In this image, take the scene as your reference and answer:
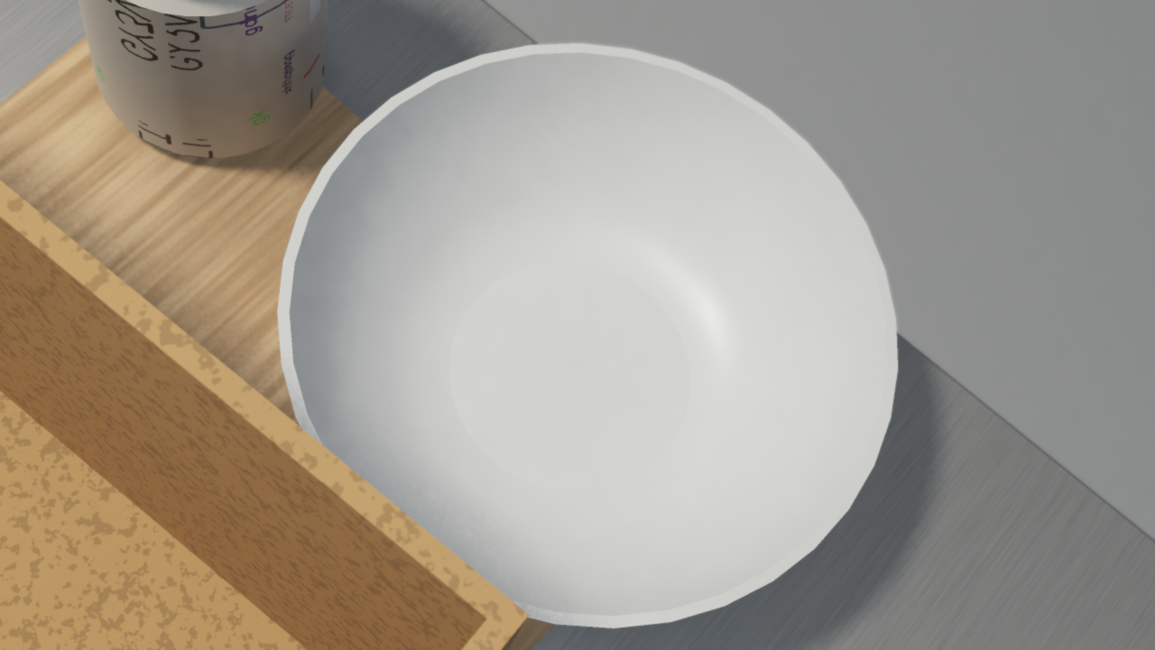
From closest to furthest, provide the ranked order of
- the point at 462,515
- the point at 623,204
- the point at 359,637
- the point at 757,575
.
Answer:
the point at 359,637 < the point at 757,575 < the point at 462,515 < the point at 623,204

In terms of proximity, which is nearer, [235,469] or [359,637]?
[235,469]

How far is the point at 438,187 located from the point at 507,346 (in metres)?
0.05

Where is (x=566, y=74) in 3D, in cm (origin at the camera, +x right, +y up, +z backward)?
(-0.3, 7.1, -47.0)

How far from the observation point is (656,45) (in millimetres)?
1617

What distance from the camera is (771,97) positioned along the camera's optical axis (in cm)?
161.5

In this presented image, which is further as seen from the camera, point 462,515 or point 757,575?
point 462,515

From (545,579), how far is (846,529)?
99 mm

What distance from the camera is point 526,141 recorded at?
0.48 metres

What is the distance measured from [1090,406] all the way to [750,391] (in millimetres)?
1151

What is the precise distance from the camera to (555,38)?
1603mm

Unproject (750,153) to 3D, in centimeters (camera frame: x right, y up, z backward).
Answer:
(5.0, 4.9, -47.5)

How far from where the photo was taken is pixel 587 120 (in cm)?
48.0

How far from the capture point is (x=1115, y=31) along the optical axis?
1708 mm

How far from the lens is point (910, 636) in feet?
1.54

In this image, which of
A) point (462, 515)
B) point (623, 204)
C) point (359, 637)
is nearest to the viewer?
point (359, 637)

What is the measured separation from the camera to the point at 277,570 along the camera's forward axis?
380 millimetres

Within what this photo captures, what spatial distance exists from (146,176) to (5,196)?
189mm

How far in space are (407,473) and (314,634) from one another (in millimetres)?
53

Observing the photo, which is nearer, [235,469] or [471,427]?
[235,469]

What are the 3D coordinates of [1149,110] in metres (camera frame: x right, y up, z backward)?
(0.581, 0.218, -1.677)

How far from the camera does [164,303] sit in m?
0.47

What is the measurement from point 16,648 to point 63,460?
52mm
